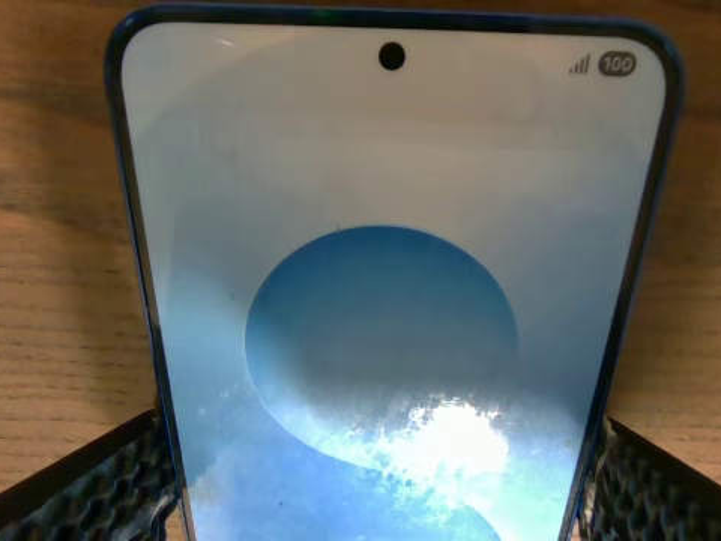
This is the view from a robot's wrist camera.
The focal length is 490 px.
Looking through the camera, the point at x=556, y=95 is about 63 millimetres away.
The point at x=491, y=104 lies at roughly 64 millimetres from the camera.
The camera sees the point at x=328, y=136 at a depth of 67 millimetres.
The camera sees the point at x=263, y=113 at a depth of 66 millimetres.
